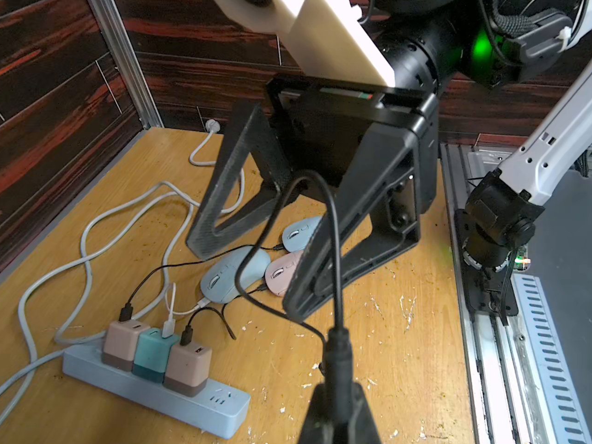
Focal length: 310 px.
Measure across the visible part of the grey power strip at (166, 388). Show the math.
True size ~ 22.7 cm
Endpoints: (66, 348), (244, 419)
Apparent size = sqrt((244 - 66)**2 + (419 - 348)**2) = 192 px
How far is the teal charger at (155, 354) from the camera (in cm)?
35.6
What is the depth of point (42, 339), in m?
0.42
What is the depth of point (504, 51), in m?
0.19
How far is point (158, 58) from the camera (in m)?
0.68
